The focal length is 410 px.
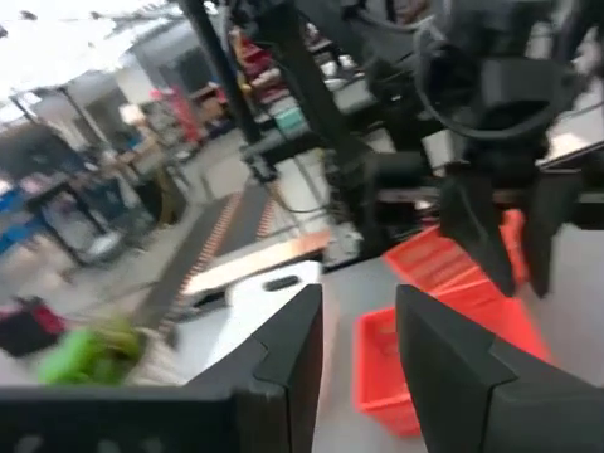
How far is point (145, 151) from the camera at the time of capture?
15.120 ft

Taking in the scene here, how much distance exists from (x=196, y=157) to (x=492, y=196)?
4820 millimetres

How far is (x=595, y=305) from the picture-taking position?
0.39 meters

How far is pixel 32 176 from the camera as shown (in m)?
4.09

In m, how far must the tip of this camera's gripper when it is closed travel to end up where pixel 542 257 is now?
0.20

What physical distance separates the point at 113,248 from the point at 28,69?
2.03 meters

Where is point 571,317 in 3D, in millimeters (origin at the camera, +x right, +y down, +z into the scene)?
(268, 91, 387)

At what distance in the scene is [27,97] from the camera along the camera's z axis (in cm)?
433.7

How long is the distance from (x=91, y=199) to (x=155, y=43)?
1869mm

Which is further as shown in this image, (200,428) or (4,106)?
(4,106)

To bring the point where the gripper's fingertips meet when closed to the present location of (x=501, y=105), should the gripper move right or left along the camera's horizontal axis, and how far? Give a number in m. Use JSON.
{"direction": "right", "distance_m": 0.108}

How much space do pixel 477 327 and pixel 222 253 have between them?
2.97 metres

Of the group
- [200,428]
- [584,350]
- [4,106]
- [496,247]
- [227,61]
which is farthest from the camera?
[4,106]

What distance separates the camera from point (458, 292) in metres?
0.40

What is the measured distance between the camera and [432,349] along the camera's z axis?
77mm

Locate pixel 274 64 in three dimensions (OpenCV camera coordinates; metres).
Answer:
(-0.033, -0.199, 0.504)

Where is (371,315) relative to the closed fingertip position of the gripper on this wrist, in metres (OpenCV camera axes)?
(0.056, 0.071, 0.308)

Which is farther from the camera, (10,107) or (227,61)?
(10,107)

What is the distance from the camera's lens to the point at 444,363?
0.07 m

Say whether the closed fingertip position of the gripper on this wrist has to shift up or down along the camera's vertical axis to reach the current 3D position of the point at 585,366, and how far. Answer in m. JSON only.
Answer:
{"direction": "down", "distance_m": 0.103}

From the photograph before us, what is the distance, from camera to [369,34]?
0.41 meters

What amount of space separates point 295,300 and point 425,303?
2.9cm

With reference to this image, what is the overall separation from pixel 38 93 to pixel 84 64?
1.826 feet

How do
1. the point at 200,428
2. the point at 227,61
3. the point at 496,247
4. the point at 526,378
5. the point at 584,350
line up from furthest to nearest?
the point at 227,61 > the point at 584,350 > the point at 496,247 > the point at 526,378 > the point at 200,428

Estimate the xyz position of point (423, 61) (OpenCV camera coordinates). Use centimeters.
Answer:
(9.2, -12.5, 30.5)

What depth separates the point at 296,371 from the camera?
0.06 meters

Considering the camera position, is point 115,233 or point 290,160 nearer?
point 290,160
